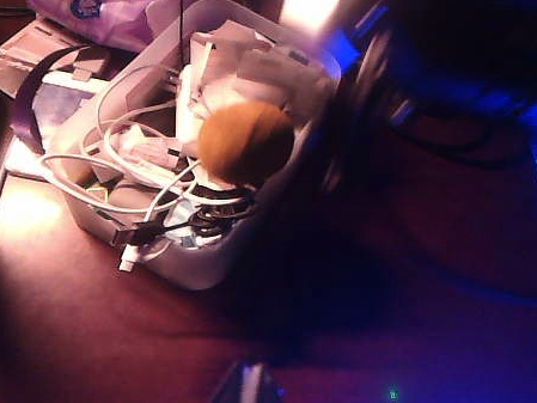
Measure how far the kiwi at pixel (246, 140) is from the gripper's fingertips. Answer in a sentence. The Euclidean distance from the gripper fingertips to the kiwi at pixel (246, 140) is 273 mm.
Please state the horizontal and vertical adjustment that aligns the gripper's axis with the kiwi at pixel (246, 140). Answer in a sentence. The sideways and vertical offset from the gripper's axis to the kiwi at pixel (246, 140) is 31 mm left and 87 mm down.
